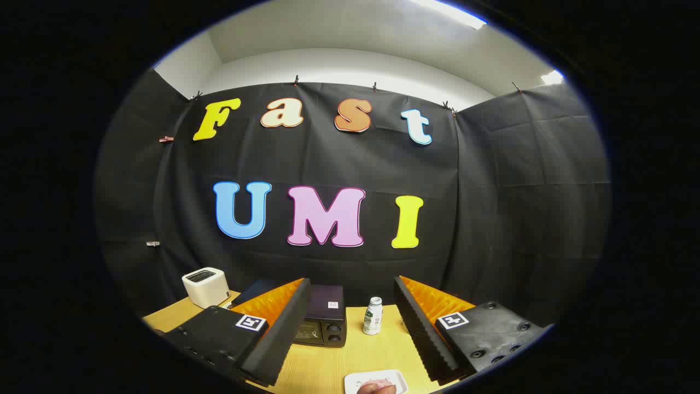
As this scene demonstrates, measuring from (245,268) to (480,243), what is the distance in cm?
124.7

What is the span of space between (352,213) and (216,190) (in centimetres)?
72.8

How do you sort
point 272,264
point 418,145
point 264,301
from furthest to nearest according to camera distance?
1. point 418,145
2. point 272,264
3. point 264,301

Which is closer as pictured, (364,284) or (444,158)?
(364,284)

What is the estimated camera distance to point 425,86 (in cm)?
107.7

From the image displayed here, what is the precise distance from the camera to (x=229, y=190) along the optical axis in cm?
74.4

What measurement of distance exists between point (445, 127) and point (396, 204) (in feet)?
2.399

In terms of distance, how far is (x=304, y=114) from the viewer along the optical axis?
845 mm

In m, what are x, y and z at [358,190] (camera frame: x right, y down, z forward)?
(0.016, -0.077, 0.847)

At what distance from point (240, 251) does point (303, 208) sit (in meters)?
0.417

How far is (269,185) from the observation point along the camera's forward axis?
30.88 inches

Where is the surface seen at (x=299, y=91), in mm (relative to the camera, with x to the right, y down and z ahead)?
(-340, -800, 857)

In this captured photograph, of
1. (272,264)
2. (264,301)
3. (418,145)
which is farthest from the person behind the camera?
(418,145)

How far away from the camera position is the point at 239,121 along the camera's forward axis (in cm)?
78.1

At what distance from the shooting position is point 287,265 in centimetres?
75.9

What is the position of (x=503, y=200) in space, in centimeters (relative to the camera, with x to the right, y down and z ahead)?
(80.4, -2.3, 72.2)

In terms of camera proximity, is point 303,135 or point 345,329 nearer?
point 345,329

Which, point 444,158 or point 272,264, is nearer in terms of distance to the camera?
point 272,264

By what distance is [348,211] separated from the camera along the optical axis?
2.719ft

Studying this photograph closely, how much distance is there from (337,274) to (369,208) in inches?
15.59

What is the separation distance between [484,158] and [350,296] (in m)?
1.170

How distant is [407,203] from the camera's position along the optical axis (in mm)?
884

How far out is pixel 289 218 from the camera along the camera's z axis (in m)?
0.785
